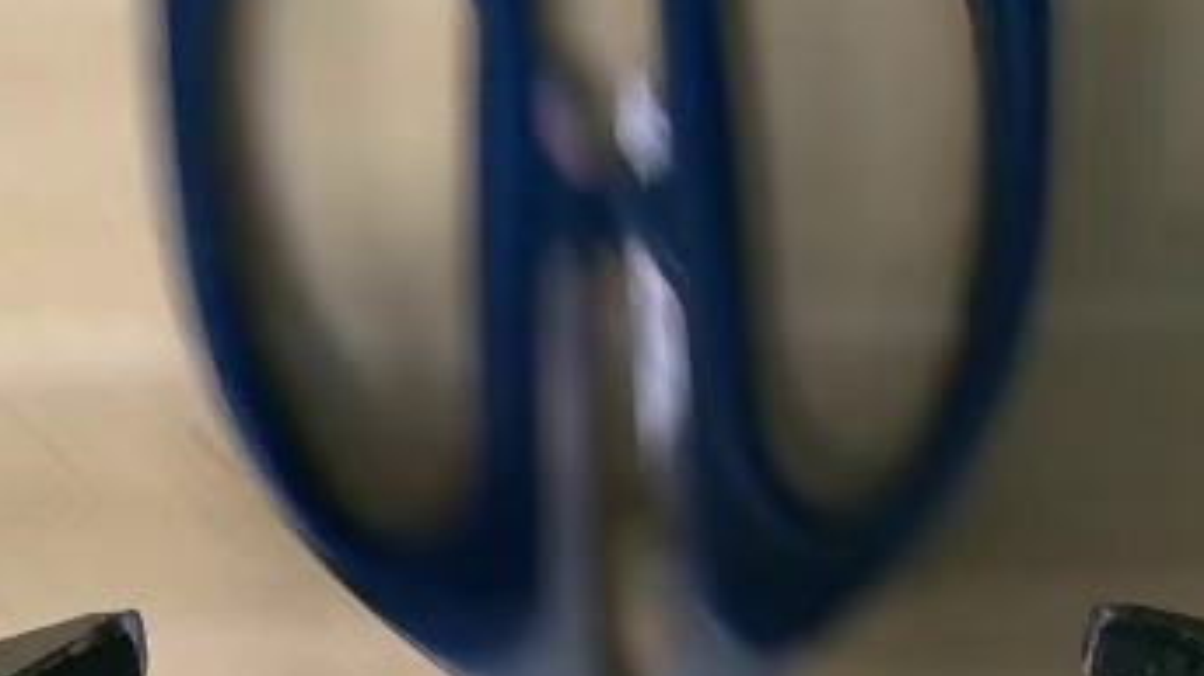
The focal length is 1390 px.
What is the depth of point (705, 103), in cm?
13.5
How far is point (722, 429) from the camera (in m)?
0.13
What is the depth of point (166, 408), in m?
0.14
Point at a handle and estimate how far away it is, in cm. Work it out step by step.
Pixel: (785, 562)
Opposite edges: (652, 218), (1037, 228)
Size in the image = sqrt((1037 - 652)^2 + (228 - 218)^2) = 385 px
Real size: about 3.7 cm
Depth = focal length * real size / size in the image = 1390 * 3.7 / 385 = 13.4 cm
